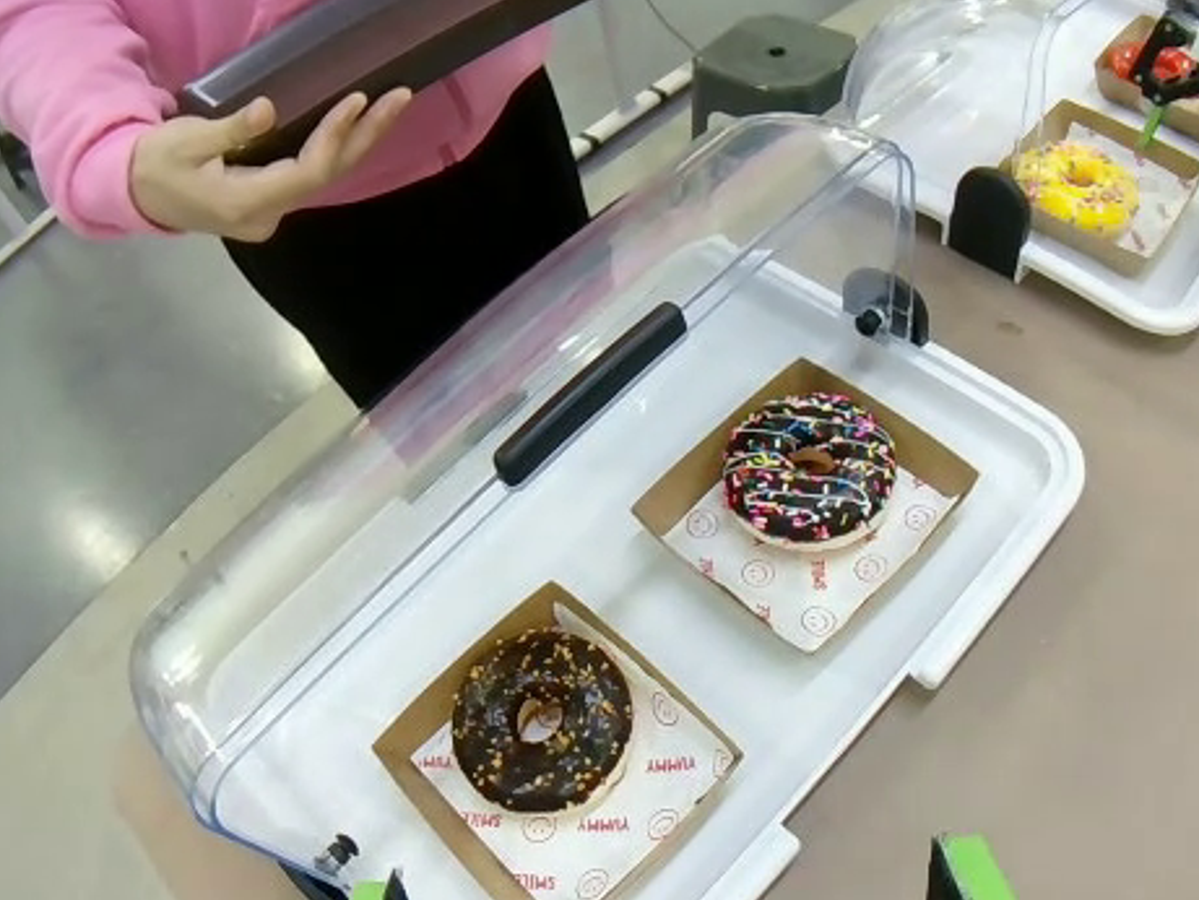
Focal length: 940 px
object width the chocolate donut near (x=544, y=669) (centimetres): 9
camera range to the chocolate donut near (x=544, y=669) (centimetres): 47
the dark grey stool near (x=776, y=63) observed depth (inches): 61
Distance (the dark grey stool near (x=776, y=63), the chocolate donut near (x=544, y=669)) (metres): 1.50
